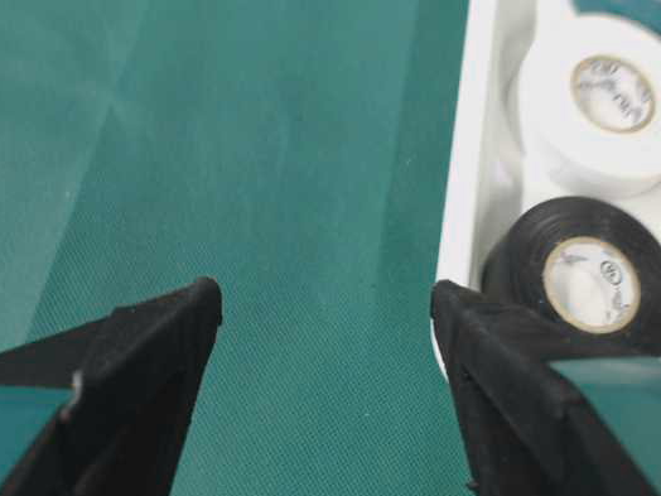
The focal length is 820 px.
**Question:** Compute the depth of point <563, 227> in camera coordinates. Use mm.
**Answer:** 299

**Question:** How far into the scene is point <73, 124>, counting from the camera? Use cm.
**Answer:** 30.2

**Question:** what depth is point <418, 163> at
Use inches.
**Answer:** 12.7

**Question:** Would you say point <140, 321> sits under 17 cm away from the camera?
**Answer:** Yes.

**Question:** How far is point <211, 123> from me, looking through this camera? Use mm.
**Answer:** 313

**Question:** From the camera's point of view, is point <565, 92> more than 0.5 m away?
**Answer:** No.

